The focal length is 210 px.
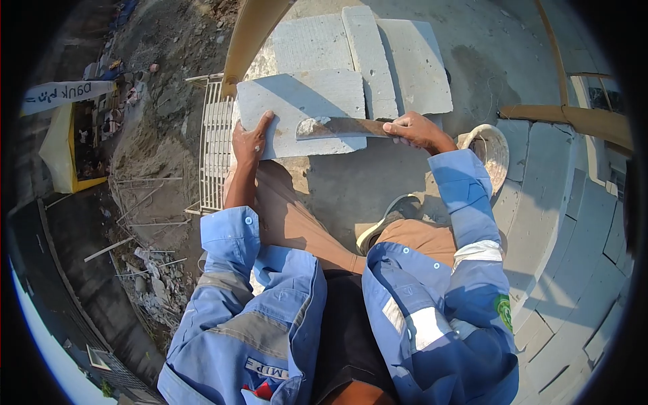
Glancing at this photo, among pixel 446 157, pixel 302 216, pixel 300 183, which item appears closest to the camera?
pixel 446 157

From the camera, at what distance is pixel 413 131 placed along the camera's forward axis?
1.239 feet

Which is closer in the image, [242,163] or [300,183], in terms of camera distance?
[242,163]

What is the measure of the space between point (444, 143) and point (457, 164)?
5.3cm

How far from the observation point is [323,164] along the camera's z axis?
67.7cm

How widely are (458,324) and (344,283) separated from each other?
0.230 metres

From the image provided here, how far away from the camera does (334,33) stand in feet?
1.339

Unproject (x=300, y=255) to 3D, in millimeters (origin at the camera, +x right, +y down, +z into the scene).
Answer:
(-48, 104, 437)

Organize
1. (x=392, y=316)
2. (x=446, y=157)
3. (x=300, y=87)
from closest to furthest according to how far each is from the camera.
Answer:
(x=392, y=316) → (x=446, y=157) → (x=300, y=87)

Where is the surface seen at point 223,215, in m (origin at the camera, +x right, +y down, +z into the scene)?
(-0.189, 0.016, 0.361)

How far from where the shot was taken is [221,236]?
35.0 cm

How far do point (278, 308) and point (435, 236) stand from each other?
41.5 centimetres

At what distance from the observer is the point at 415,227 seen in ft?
1.890

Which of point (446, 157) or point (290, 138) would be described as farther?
point (290, 138)

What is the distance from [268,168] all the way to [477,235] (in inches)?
19.30

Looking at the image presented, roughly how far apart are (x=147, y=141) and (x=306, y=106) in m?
4.908

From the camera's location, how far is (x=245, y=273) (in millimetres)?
354

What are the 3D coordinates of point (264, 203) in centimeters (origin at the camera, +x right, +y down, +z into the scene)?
(-13.7, -0.8, 47.8)

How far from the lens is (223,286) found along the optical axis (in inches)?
11.21

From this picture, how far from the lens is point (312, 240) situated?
488 millimetres

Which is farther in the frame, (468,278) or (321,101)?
(321,101)

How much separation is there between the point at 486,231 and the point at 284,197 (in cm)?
44.2

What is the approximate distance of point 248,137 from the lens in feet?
1.371
